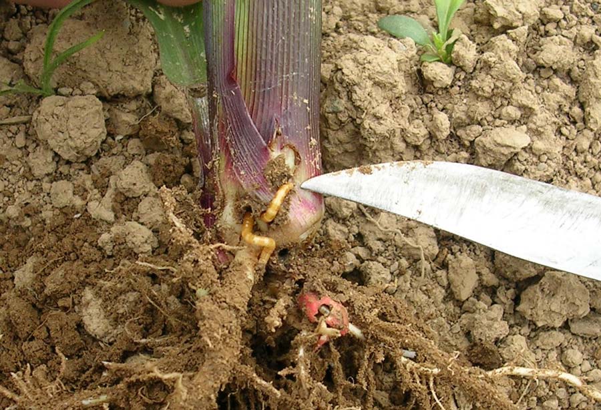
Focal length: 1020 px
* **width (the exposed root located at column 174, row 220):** 2 mm
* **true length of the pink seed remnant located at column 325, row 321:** 12 mm
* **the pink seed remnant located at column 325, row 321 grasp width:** 8 mm
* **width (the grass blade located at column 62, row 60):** 2 mm
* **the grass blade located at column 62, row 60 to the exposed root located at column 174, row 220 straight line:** 58 mm
